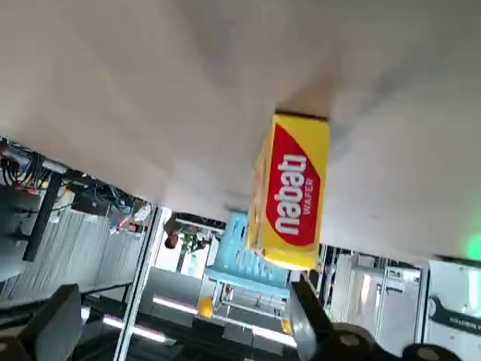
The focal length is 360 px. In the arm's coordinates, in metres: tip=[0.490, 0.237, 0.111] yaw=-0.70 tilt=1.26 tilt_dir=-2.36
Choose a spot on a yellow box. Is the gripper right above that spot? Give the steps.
Yellow box: pixel (288, 190)
Going straight down, the gripper lands at: (246, 56)
Gap right in the picture: about 0.043 m
Gap up in the picture: about -0.050 m
Picture right, in the arm's axes = (cos(yaw), sin(yaw)) = (cos(-0.70), sin(-0.70)) = (0.765, -0.644)
Picture up, in the arm's axes = (-sin(yaw), cos(yaw)) = (0.644, 0.765)
Move = gap right * picture right + gap up * picture up = 0.043 * (0.765, -0.644) + (-0.050) * (0.644, 0.765) = (0.001, -0.066) m
Target = tip + move = (0.490, 0.237) + (0.001, -0.066) = (0.491, 0.171) m
Length of the move = sqrt(0.001^2 + (-0.066)^2) = 0.066 m
Lined up (within 0.02 m)? 0.066 >= 0.02, so no
